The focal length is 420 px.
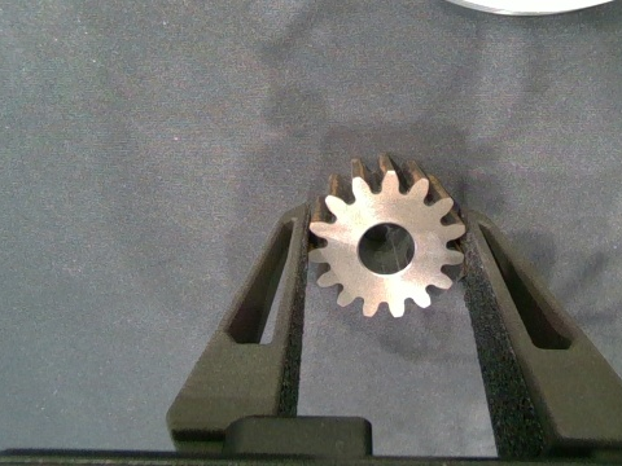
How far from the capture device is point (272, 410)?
6.6 centimetres

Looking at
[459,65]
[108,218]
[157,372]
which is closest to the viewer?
[459,65]

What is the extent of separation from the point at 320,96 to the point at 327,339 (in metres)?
0.08

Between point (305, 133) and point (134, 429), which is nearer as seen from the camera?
point (305, 133)

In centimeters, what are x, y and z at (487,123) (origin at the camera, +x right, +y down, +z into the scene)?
(5.2, -3.2, 12.0)

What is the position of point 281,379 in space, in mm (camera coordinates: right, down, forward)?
(-5, 25, 71)

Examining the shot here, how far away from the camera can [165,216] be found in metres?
0.14

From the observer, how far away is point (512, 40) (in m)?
0.11

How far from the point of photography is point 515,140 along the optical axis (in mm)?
121

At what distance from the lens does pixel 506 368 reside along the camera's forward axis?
0.254 ft

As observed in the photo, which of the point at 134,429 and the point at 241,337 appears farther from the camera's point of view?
the point at 134,429

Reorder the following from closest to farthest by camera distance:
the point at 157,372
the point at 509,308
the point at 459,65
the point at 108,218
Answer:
the point at 509,308
the point at 459,65
the point at 108,218
the point at 157,372

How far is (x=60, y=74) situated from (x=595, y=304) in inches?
7.30

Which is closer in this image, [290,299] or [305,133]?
[290,299]

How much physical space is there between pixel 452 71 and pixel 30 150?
0.412 ft

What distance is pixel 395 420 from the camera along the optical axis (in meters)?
0.17

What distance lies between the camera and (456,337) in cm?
14.9

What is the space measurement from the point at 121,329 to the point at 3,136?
0.07 m

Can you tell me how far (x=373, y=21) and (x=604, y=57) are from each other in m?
0.07

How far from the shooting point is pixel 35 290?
150 millimetres

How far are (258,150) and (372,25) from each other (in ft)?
0.16

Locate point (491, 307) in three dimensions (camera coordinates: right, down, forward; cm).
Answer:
(3.9, 1.6, 8.7)

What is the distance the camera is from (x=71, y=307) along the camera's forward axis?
0.15 m
